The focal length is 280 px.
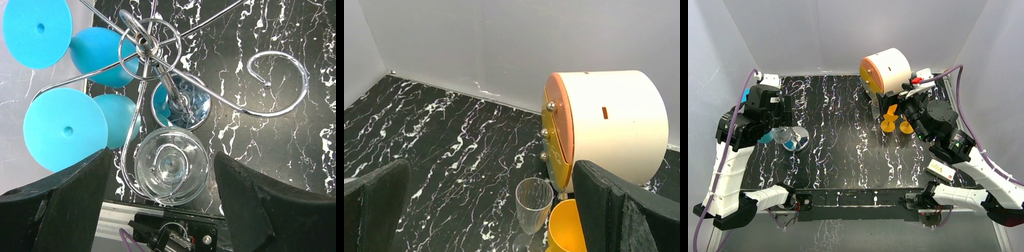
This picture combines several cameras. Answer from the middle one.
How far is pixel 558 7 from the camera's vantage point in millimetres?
632

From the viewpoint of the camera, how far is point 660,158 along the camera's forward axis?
48.4cm

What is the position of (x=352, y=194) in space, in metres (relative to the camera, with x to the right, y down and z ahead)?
(-0.053, 0.023, 0.090)

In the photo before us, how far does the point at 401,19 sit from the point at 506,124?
1.442ft

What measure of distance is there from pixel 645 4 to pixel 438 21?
1.694 ft

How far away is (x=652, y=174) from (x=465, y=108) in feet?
1.726

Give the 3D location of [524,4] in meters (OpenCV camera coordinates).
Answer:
(0.029, -0.283, 0.655)

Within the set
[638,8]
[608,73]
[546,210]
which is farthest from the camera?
[638,8]

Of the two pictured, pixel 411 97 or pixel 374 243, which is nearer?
pixel 374 243

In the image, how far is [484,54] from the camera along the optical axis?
2.587ft

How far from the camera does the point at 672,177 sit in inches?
25.84

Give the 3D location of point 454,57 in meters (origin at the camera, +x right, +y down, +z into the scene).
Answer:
(-0.172, -0.205, 0.835)

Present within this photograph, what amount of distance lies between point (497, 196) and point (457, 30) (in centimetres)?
46.1

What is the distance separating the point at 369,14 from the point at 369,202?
0.914 meters

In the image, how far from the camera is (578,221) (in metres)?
0.453

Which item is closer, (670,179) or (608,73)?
(608,73)

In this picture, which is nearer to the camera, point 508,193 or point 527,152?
point 508,193

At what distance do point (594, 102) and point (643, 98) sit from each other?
0.285 feet

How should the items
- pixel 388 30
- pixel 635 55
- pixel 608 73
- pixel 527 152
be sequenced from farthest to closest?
pixel 388 30
pixel 527 152
pixel 635 55
pixel 608 73

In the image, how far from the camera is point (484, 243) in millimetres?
548

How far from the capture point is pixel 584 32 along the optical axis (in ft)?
2.121

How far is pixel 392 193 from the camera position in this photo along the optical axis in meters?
0.122

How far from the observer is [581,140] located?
45.3cm
